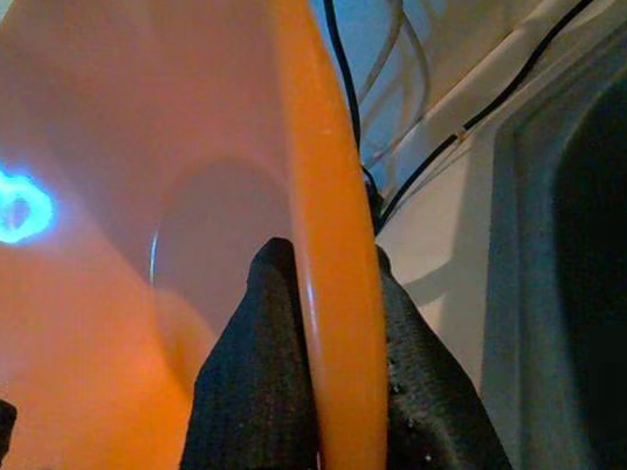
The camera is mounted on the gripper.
> i need the depth for the spot at pixel (573, 366)
(a) 9.2 cm (b) 16.8 cm
(b)
> Camera distance of the spot at pixel (415, 160)?
(a) 89.1 cm (b) 42.7 cm (c) 20.5 cm (d) 185.7 cm
(b)
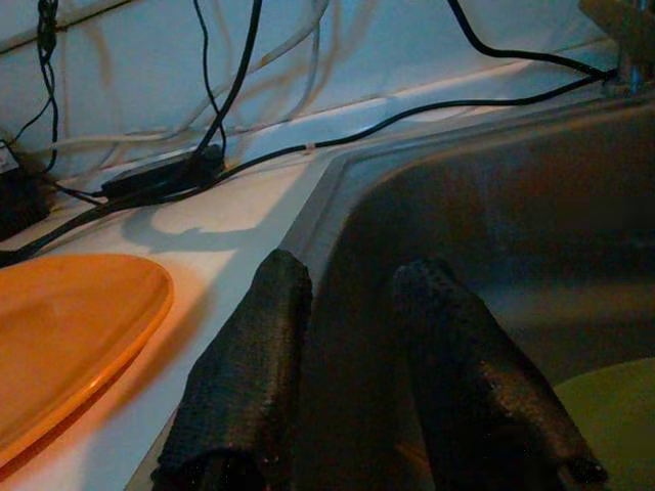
> i need the depth for the spot at pixel (595, 108)
(a) 54.2 cm (b) 28.1 cm
(b)
> Camera distance of the spot at pixel (401, 193)?
(a) 29.5 cm (b) 7.6 cm (c) 15.0 cm
(a)
